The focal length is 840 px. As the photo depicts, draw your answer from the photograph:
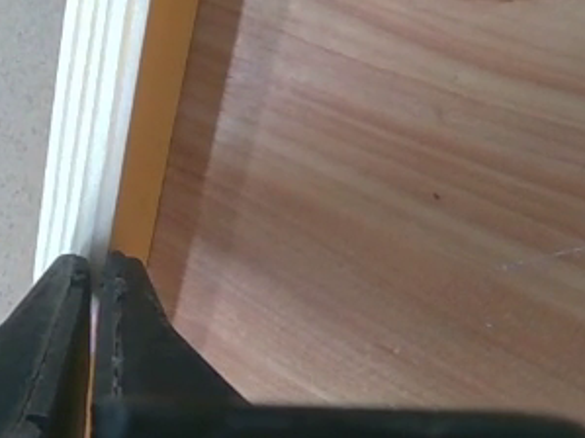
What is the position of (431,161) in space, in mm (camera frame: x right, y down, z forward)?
(21, -9, 139)

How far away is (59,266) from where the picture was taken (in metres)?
0.130

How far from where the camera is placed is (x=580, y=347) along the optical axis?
0.143 metres

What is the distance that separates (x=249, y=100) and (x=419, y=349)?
2.04 inches

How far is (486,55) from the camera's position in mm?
129

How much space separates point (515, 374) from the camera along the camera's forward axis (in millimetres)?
149

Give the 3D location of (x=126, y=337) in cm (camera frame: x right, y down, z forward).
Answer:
(-2.0, 1.4, 10.0)

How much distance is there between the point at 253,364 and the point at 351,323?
0.023 m

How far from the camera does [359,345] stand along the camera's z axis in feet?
0.514

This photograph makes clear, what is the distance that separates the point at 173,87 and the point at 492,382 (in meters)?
0.073

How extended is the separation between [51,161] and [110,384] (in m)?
0.069

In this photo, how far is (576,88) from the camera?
12.7 centimetres

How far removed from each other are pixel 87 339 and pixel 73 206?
0.115 ft

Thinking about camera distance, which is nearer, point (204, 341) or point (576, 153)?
point (576, 153)

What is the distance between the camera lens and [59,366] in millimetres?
97

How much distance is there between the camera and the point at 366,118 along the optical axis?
139 millimetres

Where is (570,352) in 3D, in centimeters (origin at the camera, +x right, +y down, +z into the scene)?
(4.2, 2.1, 14.4)

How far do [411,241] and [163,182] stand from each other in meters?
0.046

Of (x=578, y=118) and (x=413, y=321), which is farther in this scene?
(x=413, y=321)

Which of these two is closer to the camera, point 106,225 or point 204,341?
point 106,225

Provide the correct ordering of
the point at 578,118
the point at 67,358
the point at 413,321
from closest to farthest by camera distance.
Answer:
the point at 67,358, the point at 578,118, the point at 413,321

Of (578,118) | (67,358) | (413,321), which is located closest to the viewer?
(67,358)

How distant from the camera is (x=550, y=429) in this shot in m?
0.037
